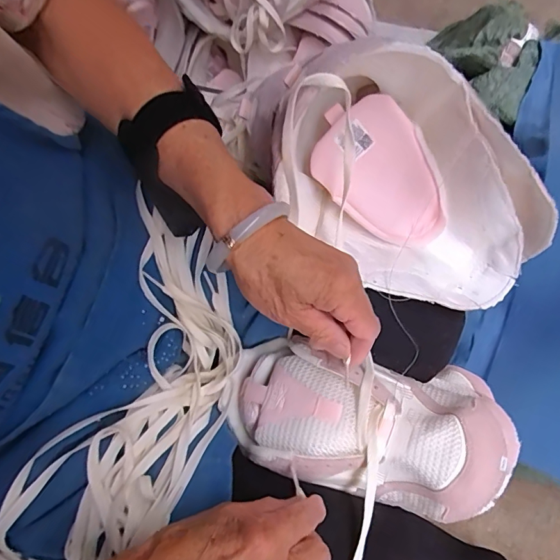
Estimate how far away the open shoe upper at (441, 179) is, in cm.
33.3
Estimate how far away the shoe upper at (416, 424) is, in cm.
35.3
